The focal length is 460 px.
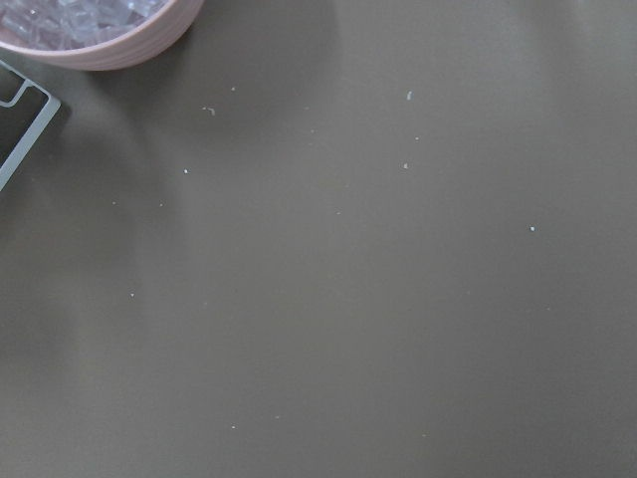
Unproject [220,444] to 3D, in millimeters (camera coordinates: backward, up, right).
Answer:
(-366, -161, -78)

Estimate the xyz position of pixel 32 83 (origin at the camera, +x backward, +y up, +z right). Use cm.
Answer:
(-36.0, 12.4, -22.4)

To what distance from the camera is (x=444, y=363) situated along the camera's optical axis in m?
0.37

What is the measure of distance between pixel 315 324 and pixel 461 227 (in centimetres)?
14.1

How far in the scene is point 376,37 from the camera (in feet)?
1.25

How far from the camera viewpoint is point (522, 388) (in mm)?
365

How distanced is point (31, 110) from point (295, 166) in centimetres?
21.3

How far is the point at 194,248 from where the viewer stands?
1.231ft

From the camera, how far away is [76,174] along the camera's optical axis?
14.94 inches

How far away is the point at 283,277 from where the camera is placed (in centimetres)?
37.3

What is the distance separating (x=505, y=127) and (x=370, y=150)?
0.11 metres

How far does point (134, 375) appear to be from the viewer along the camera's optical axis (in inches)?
14.59

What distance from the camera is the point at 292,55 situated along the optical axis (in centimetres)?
38.2

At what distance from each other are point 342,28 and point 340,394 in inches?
11.74

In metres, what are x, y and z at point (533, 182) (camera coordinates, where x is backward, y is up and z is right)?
(-0.374, 0.048, 0.174)

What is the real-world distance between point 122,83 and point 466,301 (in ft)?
1.09

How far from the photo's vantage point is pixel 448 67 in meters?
0.38

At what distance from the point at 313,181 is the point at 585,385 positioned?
27.0cm
